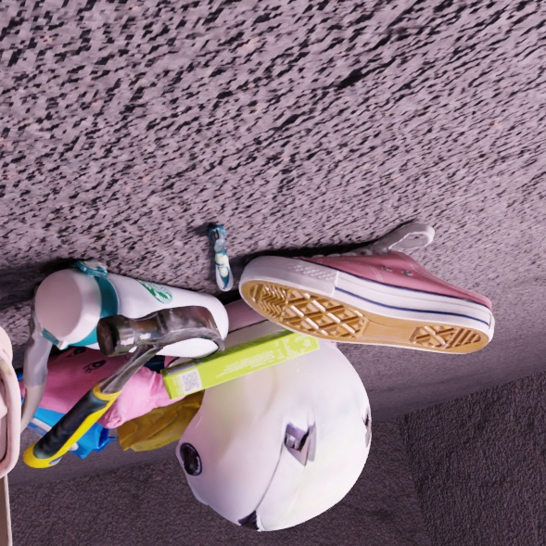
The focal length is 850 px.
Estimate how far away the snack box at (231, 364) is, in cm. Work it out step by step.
Opposite edges: (166, 390), (315, 338)
Actual size across the view ≈ 16.1 cm
Size in pixels = √((315 - 166)² + (390 - 338)²) = 158 px
Distance = focal length × actual size / size in pixels = 850 × 16.1 / 158 = 86.6 cm
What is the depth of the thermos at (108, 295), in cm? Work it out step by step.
Opposite edges: (34, 303), (227, 318)
Actual size across the view ≈ 17.2 cm
Size in pixels = √((227 - 34)² + (318 - 303)²) = 194 px
Distance = focal length × actual size / size in pixels = 850 × 17.2 / 194 = 75.4 cm
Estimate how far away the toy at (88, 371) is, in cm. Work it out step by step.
Opposite edges: (46, 375), (173, 402)
Actual size across the view ≈ 14.3 cm
Size in pixels = √((173 - 46)² + (402 - 375)²) = 130 px
Distance = focal length × actual size / size in pixels = 850 × 14.3 / 130 = 93.5 cm
